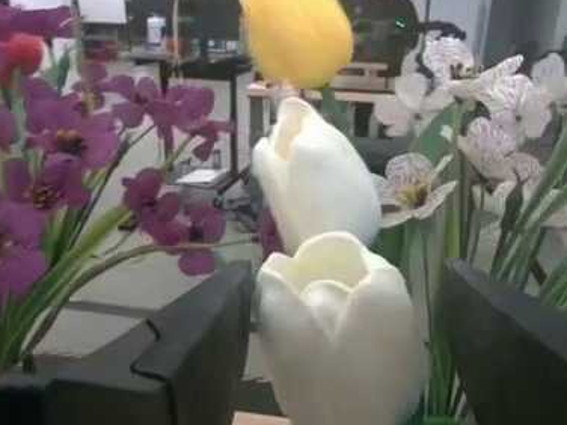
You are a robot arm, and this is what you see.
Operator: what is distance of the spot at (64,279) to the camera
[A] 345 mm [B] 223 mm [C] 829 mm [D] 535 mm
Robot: B
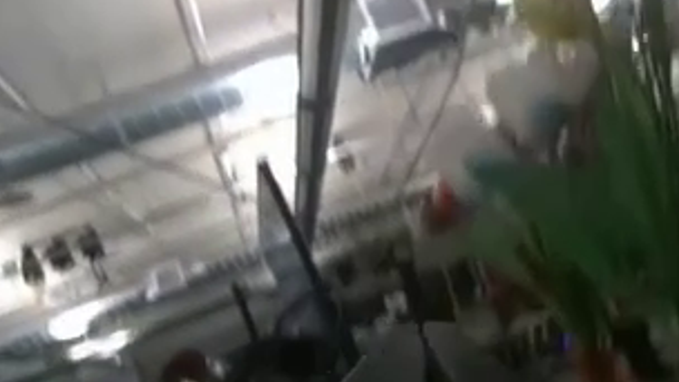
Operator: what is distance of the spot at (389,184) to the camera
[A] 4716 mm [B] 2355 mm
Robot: A
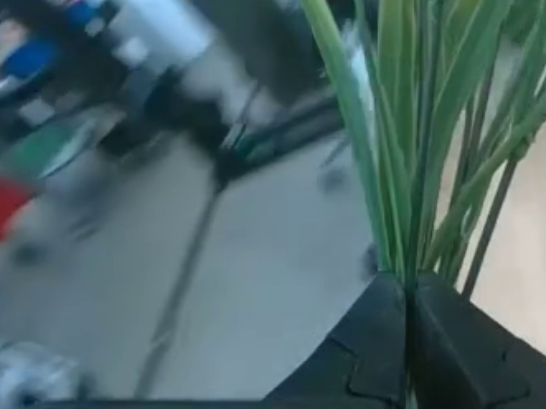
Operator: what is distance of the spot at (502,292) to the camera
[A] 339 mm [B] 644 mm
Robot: A
